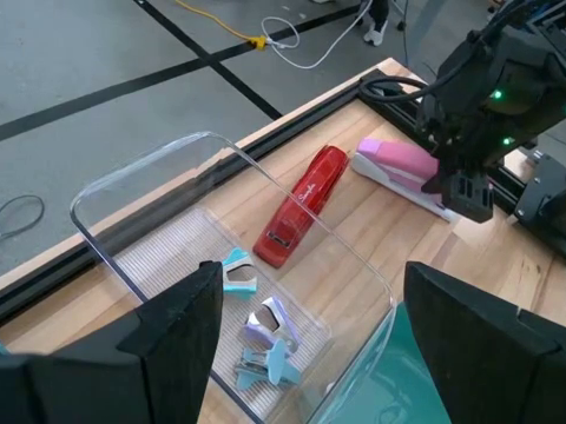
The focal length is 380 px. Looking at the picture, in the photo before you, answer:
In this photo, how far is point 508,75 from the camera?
0.308 metres

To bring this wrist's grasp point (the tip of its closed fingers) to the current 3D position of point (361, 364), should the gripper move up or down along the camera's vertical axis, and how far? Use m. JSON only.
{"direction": "down", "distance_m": 0.102}

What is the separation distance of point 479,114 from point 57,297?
1.424 ft

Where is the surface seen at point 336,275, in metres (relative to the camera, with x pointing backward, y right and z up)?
(-0.436, 0.061, -0.072)

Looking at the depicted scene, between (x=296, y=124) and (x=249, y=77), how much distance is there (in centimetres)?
167.4

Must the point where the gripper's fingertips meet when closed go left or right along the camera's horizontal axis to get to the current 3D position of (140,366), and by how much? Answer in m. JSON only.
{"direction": "left", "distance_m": 0.031}

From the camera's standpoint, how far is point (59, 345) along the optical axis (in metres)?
0.315

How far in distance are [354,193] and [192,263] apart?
24.1 centimetres

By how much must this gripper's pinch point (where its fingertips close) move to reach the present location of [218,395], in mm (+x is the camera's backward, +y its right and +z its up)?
(-221, -66, -140)

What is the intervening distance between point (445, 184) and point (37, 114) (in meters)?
1.583

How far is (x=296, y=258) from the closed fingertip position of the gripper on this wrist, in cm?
32.5

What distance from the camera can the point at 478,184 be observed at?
41.2 cm

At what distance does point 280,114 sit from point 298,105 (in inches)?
6.44

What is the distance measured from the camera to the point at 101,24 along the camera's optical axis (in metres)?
1.915

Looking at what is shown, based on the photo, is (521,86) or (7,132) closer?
(521,86)

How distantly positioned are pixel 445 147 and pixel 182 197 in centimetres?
30.3

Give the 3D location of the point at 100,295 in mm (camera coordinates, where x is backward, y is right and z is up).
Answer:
(-347, -167, -76)

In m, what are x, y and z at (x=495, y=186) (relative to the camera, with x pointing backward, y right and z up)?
(-0.603, 0.338, 0.040)

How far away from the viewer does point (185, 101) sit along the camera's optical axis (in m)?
1.789

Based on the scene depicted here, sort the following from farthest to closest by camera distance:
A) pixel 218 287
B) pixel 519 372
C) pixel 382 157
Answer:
pixel 382 157, pixel 218 287, pixel 519 372

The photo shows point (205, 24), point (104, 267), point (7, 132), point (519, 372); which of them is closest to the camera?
point (519, 372)

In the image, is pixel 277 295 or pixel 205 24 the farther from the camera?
pixel 205 24

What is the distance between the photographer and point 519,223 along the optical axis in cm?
57.4

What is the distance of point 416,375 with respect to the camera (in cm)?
38.8

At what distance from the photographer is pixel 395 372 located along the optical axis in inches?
15.09

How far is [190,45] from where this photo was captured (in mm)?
2067

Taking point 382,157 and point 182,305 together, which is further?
point 382,157
